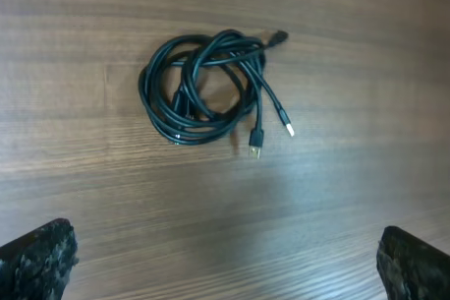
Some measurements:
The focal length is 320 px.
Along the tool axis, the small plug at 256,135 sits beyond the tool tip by 0.245 meters.
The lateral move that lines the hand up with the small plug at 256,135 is 0.029 meters to the right.
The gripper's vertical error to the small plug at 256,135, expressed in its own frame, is 0.094 meters down.
